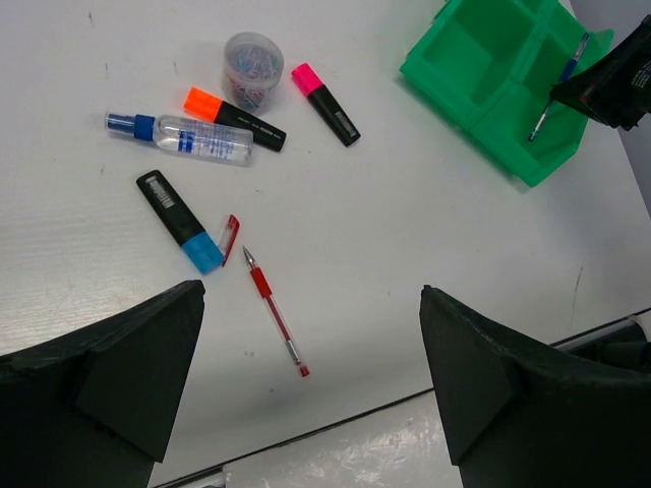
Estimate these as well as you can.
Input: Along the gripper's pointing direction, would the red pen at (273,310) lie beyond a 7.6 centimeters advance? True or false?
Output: True
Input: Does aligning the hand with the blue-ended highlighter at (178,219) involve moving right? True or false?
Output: False
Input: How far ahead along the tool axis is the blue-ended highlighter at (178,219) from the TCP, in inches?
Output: 6.4 inches or so.
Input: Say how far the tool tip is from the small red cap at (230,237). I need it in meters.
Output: Estimated at 0.250 meters.
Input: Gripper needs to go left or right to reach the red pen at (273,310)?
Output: Pretty sure it's left.
